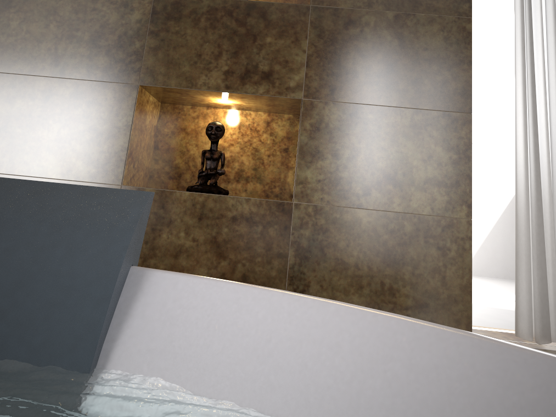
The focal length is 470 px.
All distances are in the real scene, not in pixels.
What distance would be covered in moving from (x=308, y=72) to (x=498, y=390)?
1.30 metres

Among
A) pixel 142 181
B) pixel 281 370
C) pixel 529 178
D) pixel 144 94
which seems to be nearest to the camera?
pixel 281 370

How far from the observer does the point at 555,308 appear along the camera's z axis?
5.04 ft

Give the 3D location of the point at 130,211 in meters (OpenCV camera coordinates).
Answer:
(-0.25, 0.00, 0.83)

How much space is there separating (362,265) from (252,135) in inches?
26.5

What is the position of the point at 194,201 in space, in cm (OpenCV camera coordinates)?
(-28, -3, 163)

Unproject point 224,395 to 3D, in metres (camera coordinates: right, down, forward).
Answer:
(-0.07, 0.22, 0.65)

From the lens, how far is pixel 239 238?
1.63 metres

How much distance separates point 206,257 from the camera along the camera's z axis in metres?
1.63

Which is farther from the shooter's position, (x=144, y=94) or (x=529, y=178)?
(x=144, y=94)

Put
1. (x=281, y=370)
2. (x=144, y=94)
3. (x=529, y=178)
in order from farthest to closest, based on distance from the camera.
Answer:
1. (x=144, y=94)
2. (x=529, y=178)
3. (x=281, y=370)

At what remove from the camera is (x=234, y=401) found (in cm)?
64

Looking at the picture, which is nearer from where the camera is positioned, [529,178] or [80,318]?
[80,318]

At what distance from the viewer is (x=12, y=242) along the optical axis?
0.79 m

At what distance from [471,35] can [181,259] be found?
4.17ft

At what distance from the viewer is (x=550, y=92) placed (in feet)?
5.10

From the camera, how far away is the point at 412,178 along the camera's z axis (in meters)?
1.61

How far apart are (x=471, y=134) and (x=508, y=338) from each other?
0.65m

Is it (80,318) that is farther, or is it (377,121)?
(377,121)

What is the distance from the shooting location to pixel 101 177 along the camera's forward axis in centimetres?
164

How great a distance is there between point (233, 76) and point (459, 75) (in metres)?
0.80

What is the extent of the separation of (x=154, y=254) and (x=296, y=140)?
69 centimetres

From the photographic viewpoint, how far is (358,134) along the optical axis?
5.31 ft
